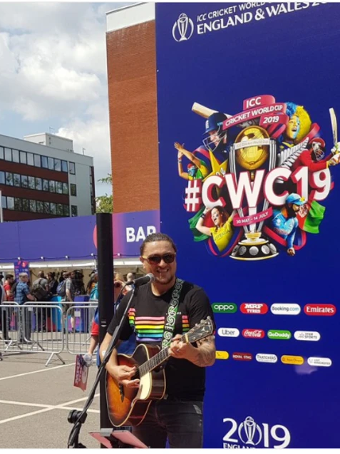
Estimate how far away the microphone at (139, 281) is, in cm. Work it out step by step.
Opposite edges: (126, 285), (153, 276)
True size across the line of sight ≈ 18.9 cm
Size in pixels = √((153 - 126)² + (285 - 276)²) = 28 px
Focal length ≈ 590 px
Distance = focal length · true size / size in pixels = 590 · 18.9 / 28 = 398.2 cm
